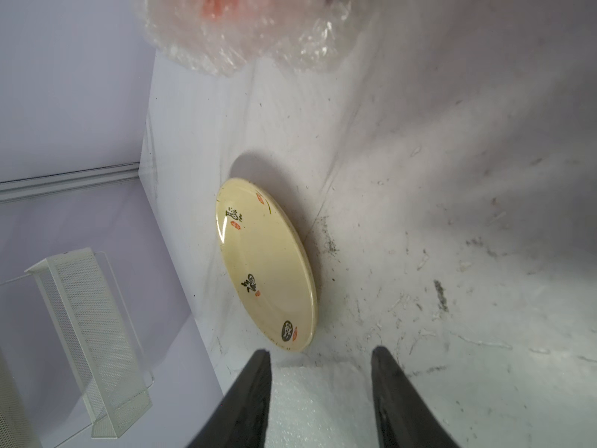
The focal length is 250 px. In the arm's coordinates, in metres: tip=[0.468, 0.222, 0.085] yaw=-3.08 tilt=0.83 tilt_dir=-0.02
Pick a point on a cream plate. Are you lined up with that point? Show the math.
Cream plate: pixel (261, 246)
Spot straight below the gripper: (409, 287)
Error right in the picture ~ -0.154 m
Error up in the picture ~ -0.037 m (measured parallel to the ground, though from here the point appears above the landing spot)
Picture right, in the arm's axes = (cos(yaw), sin(yaw)) = (cos(-3.08), sin(-3.08)) = (-0.998, -0.062)
Picture up, in the arm's axes = (-sin(yaw), cos(yaw)) = (0.062, -0.998)
Move = error right * picture right + error up * picture up = -0.154 * (-0.998, -0.062) + (-0.037) * (0.062, -0.998) = (0.151, 0.046) m
New position = tip + move = (0.468, 0.222) + (0.151, 0.046) = (0.619, 0.268) m
Length of the move = sqrt(0.151**2 + 0.046**2) = 0.158 m
Lined up (within 0.02 m)? 0.158 >= 0.02, so no
